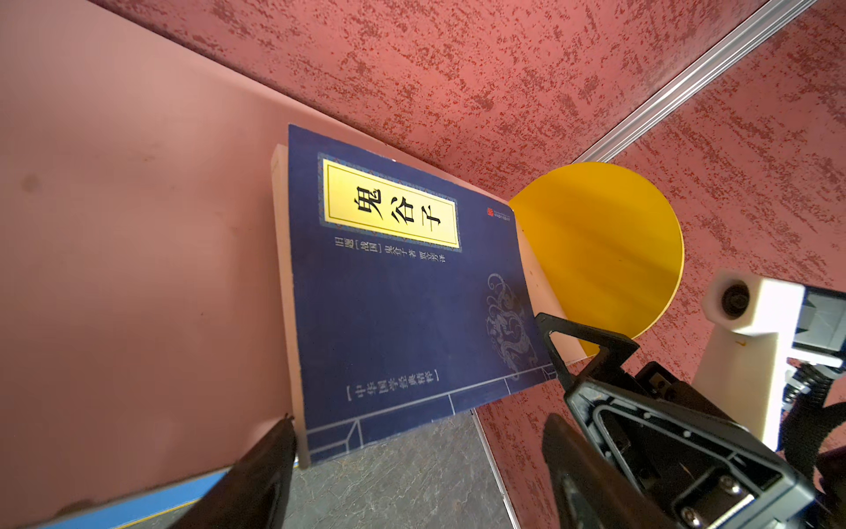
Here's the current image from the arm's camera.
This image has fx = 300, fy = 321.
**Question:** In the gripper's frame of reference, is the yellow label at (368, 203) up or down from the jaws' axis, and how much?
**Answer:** Up: 4.3 centimeters.

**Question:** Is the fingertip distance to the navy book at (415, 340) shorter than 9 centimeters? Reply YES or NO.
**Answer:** YES.

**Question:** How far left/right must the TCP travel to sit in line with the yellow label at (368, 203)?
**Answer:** Left: 2.7 centimeters.

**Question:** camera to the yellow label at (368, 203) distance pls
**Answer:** About 15.7 centimeters.

